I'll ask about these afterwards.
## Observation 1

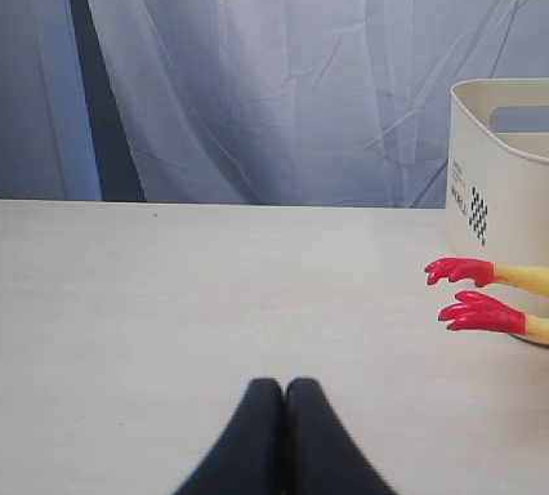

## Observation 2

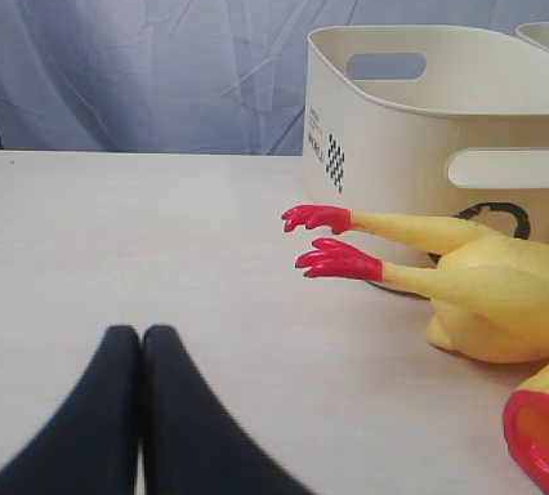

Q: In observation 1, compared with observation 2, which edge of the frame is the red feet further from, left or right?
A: left
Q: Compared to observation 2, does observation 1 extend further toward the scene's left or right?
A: left
